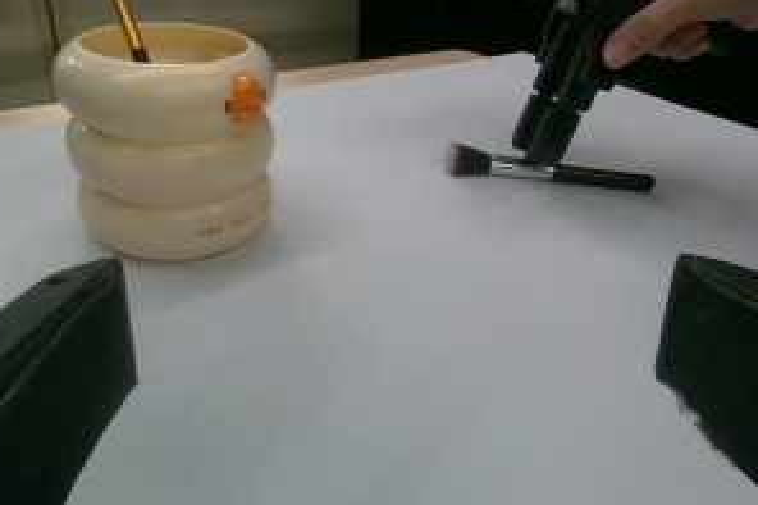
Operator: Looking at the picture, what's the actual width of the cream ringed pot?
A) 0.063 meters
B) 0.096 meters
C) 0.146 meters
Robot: B) 0.096 meters
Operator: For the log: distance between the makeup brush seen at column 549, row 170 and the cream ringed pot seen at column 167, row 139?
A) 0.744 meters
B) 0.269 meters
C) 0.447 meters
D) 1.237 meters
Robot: B) 0.269 meters
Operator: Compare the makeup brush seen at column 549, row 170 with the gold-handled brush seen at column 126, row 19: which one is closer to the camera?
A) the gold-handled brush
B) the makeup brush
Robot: A) the gold-handled brush
